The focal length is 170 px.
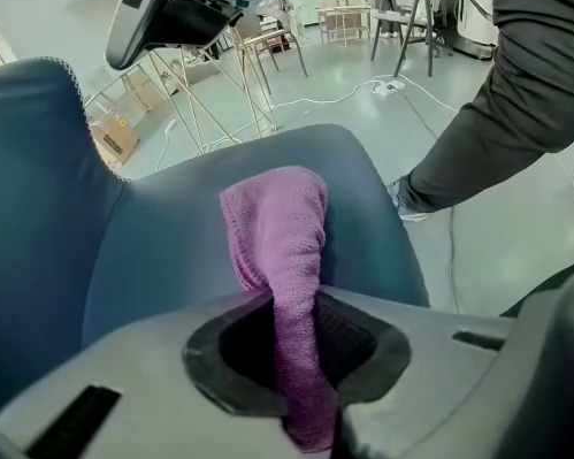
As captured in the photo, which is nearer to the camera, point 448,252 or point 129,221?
point 129,221

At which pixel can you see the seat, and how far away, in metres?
[174, 244], 0.165 metres

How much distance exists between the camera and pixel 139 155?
4.117ft

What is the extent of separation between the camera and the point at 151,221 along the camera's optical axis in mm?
186

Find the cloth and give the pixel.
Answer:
(282, 232)

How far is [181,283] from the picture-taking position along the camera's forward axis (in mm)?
147

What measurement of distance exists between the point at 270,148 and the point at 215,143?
3.221 ft

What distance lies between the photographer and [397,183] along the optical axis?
17.98 inches

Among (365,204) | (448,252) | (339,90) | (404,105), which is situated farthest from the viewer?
(339,90)

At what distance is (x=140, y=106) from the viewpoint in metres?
1.844

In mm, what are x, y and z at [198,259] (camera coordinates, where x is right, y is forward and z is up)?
(-81, 152, -29)

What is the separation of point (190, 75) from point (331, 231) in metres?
4.705

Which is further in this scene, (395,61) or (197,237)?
(395,61)

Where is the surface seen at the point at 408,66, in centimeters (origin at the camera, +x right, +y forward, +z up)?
(105.0, 88.7, 134.0)

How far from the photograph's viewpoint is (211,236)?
0.157m

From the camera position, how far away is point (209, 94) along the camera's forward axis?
142.6 centimetres

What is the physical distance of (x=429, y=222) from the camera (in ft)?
1.615

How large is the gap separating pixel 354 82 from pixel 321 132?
1245mm

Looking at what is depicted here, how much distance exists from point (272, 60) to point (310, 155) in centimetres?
235.9
